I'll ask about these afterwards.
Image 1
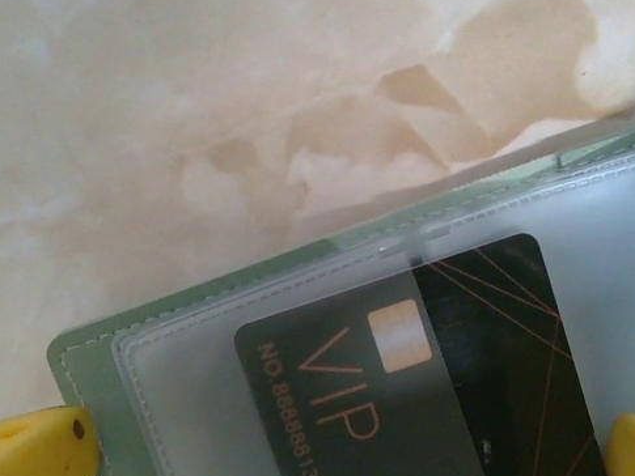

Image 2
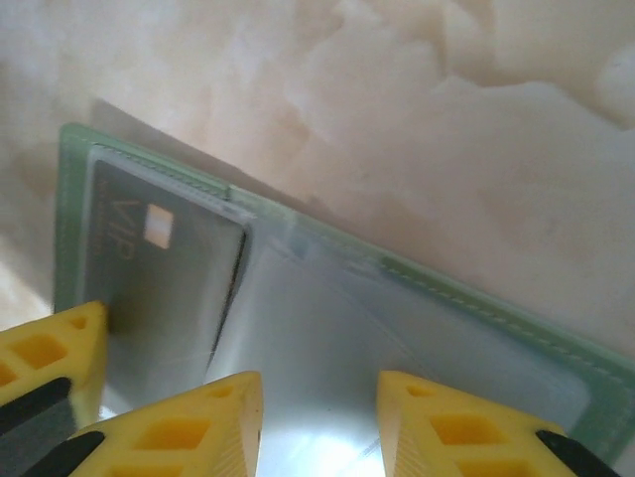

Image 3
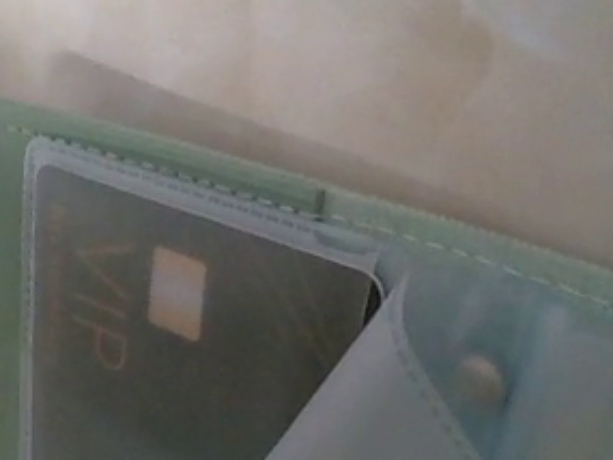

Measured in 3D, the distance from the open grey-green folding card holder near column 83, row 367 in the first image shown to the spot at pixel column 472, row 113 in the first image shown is 87 mm.
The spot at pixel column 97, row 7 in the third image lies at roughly 122 mm from the camera.
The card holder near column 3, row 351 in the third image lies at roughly 130 mm from the camera.
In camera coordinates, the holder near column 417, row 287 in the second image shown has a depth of 89 mm.
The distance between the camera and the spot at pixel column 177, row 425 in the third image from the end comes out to 94 mm.
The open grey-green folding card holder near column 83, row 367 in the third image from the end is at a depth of 98 mm.
